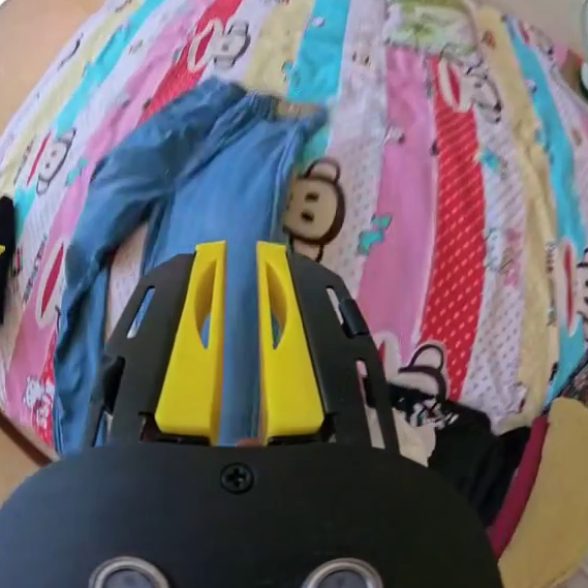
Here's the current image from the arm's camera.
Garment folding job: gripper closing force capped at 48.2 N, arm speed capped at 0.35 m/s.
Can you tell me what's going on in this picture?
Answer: A black and yellow gripper hovers over blue denim clothing laid on a colorful striped bedspread with cartoon monkey faces, with other clothes lying nearby.
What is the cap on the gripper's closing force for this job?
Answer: 48.2 N
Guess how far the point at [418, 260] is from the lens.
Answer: 42.5 centimeters
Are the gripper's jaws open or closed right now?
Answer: Slightly open
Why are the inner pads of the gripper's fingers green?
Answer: The inner pads are actually yellow, not green.
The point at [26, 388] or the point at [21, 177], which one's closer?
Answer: the point at [26, 388]
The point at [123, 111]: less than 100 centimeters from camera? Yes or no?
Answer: yes
